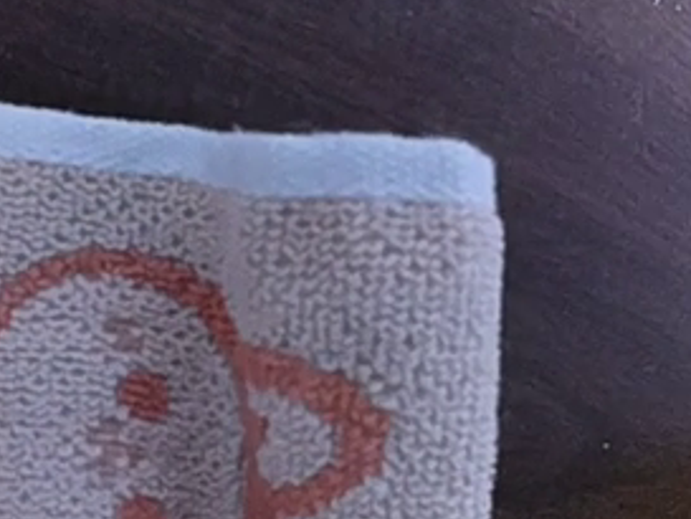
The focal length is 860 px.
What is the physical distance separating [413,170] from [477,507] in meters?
0.04

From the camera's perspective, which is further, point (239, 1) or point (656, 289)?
point (656, 289)

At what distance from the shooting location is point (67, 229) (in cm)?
9.7

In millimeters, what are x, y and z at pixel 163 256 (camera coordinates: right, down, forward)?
(-22, 0, 101)

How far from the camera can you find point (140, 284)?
0.328 feet

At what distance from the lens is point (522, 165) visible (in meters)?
0.16

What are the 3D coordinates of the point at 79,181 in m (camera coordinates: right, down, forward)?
(-0.031, -0.009, 0.098)

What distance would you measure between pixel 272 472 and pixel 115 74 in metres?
0.06

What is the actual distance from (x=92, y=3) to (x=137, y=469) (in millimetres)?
65

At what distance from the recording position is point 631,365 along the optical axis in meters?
0.17

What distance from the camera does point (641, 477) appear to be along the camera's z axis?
0.17 metres

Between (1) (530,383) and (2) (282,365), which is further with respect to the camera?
(1) (530,383)

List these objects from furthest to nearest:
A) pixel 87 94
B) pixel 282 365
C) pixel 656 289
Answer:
1. pixel 656 289
2. pixel 87 94
3. pixel 282 365

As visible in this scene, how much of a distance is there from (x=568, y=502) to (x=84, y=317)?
10.7 cm

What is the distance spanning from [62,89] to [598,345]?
11.4cm

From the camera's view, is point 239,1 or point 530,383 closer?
point 239,1

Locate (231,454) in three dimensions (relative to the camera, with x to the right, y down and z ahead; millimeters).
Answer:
(-14, 24, 102)

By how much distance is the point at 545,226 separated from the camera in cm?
16.2

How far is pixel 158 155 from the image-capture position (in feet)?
0.34

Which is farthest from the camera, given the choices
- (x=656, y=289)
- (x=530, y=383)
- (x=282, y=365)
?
(x=656, y=289)

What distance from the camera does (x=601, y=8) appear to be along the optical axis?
177 millimetres

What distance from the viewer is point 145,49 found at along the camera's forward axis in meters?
0.12
